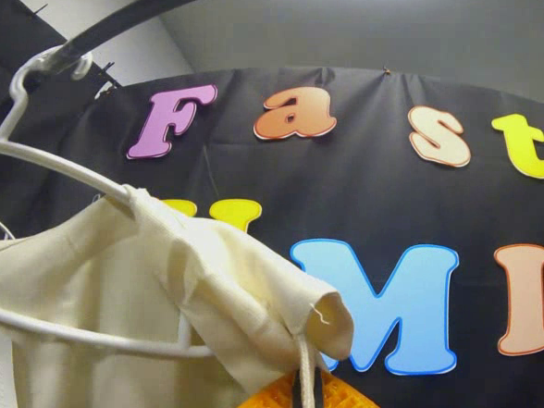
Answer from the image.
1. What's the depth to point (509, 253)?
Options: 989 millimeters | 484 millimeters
484 millimeters
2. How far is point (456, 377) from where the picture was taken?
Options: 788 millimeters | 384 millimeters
384 millimeters
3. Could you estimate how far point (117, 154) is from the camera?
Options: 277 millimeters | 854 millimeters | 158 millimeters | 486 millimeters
854 millimeters
